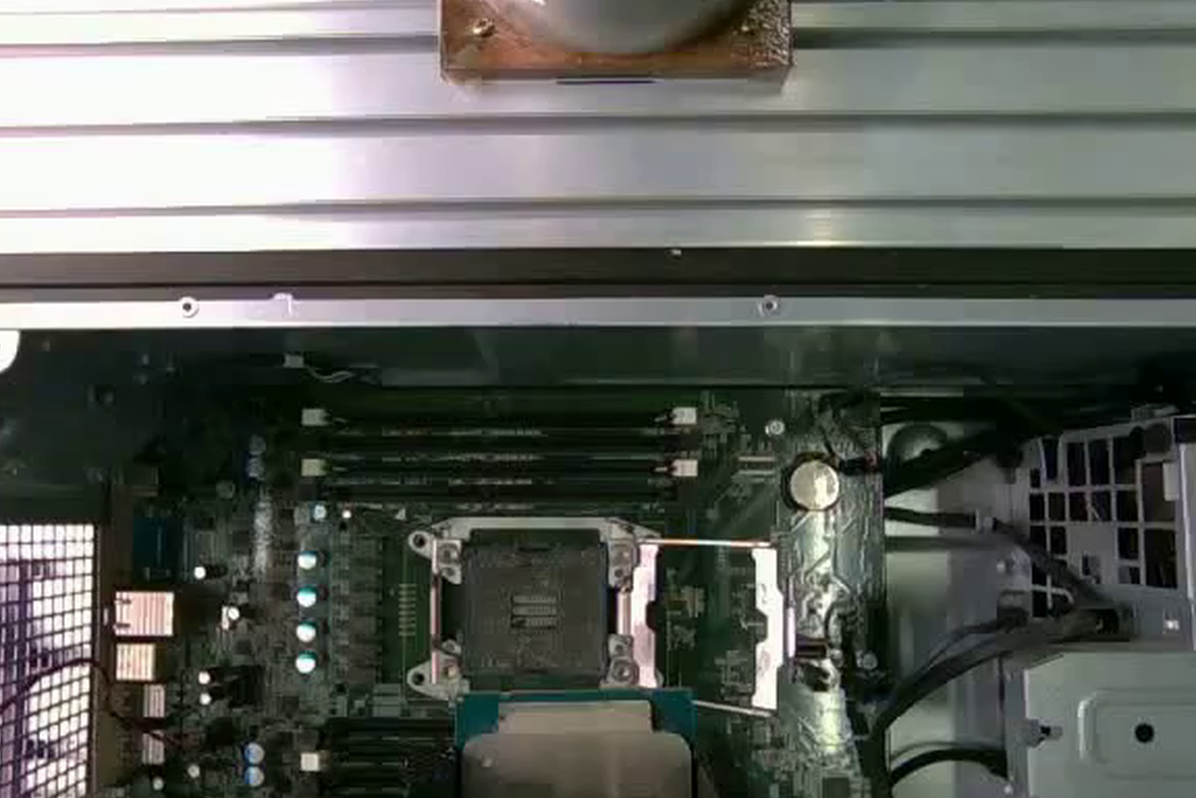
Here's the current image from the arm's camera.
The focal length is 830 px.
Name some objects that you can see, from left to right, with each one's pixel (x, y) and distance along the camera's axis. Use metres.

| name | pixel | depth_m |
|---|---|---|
| black RAM module slot | [333, 439] | 0.335 |
| black RAM module slot | [354, 776] | 0.327 |
| black RAM module slot | [356, 728] | 0.331 |
| black RAM module slot | [366, 497] | 0.340 |
| black RAM module slot | [368, 786] | 0.327 |
| black RAM module slot | [378, 751] | 0.330 |
| black RAM module slot | [418, 474] | 0.340 |
| black RAM module slot | [443, 460] | 0.340 |
| black RAM module slot | [509, 483] | 0.339 |
| black RAM module slot | [596, 416] | 0.339 |
| black cable | [931, 468] | 0.345 |
| black cable | [960, 634] | 0.344 |
| black cable | [993, 759] | 0.335 |
| black cable | [1084, 591] | 0.302 |

